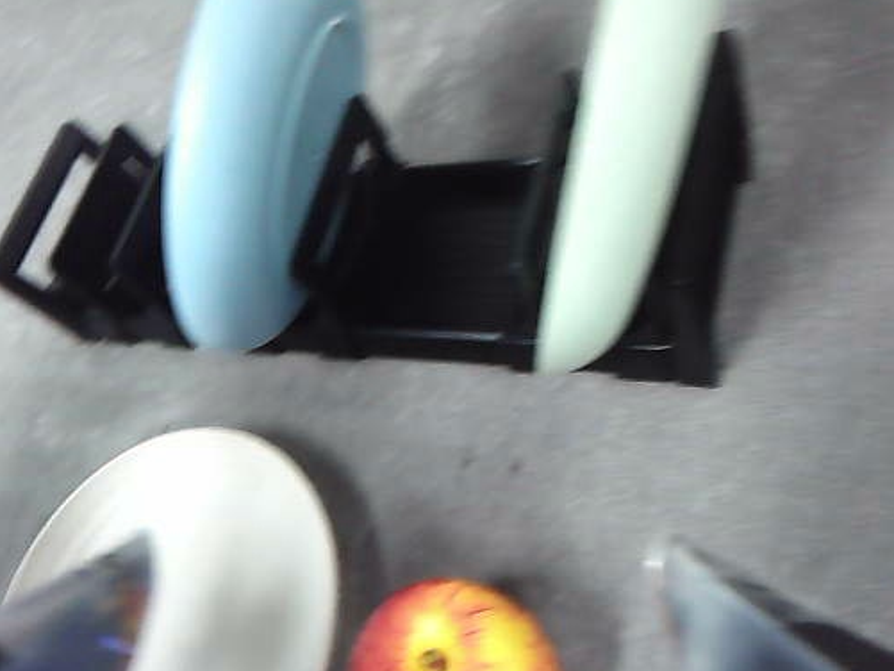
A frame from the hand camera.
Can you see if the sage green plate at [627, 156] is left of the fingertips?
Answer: No.
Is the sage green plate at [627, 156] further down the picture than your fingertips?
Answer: No.
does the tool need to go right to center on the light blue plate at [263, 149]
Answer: No.
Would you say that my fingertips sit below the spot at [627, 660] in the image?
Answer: No.
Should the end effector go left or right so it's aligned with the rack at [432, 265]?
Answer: Right.
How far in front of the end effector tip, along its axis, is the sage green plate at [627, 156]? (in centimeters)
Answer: Around 10.4 centimeters.
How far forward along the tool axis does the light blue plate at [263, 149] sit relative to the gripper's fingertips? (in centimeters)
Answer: Around 19.6 centimeters.
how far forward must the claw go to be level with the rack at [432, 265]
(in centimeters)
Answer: Around 31.1 centimeters.
